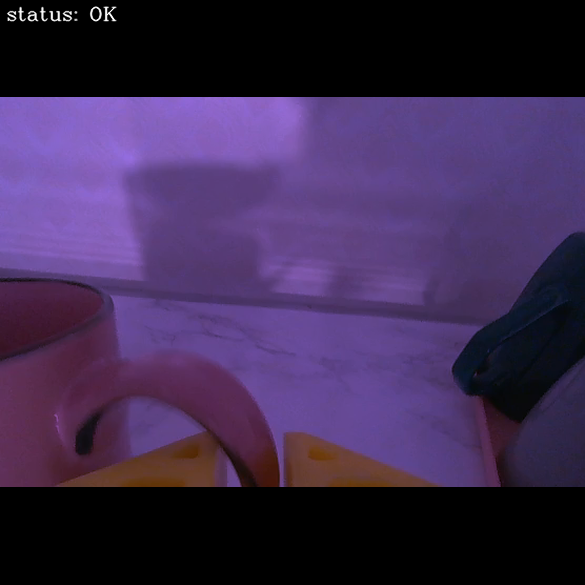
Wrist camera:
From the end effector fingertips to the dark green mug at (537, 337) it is 0.22 m.
